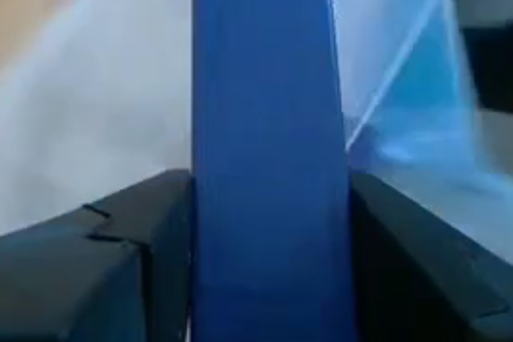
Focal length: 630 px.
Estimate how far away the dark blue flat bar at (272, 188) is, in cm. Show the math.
True span ~ 2.3 cm
Edge pixels: (195, 188), (348, 188)
Apparent span = 348 - 195 = 153 px
Distance from the camera = focal length * true span / apparent span = 630 * 2.3 / 153 = 9.5 cm
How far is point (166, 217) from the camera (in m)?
0.076
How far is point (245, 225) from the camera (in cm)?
9.4
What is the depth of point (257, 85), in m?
0.103
